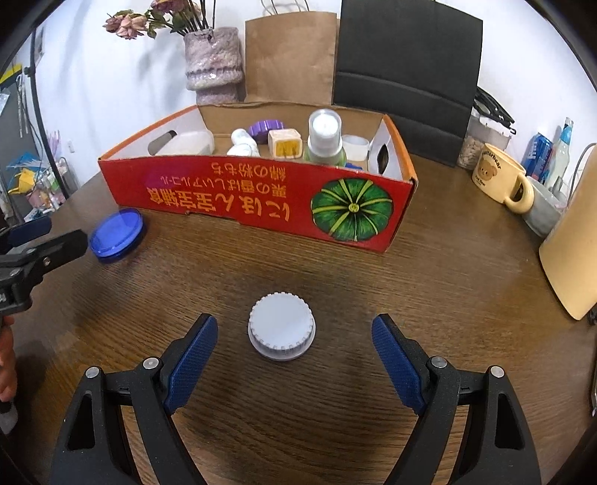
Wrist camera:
Query: If a spotlight crossed the photo starting at the right edge, would it light the blue lid after or before lighting the centre? Format: JSON
Result: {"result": "after"}
Query: To pass between the white ribbed cap at (281, 326) and the blue lid without going around either, which side of the white ribbed cap at (281, 326) should the fingers skim past, left or right? Format: JSON
Result: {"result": "left"}
Query: If you swept your eyes down from the top edge of the picture, which of the white ribbed cap at (281, 326) or the blue lid would you come to first? Format: JSON
Result: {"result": "the blue lid"}
Query: Calling sorted(objects, key=lambda o: o.y) on pixel coordinates with y pointing down, which is first, the blue lid or the white ribbed cap at (281, 326)? Format: JSON
Result: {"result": "the blue lid"}
